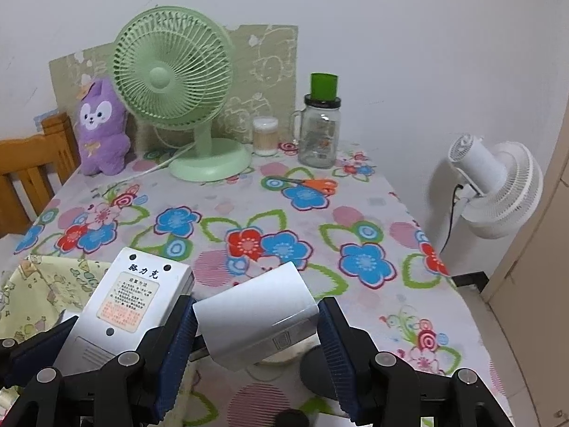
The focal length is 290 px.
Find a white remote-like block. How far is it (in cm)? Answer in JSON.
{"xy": [260, 312], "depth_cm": 10.5}
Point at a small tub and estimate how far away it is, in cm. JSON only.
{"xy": [265, 137], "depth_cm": 58.9}
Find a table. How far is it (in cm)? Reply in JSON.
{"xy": [353, 209], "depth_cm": 45.7}
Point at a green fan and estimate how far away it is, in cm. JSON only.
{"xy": [185, 97], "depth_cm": 39.6}
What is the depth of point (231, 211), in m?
0.459
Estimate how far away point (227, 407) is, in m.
0.230
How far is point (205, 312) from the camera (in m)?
0.109
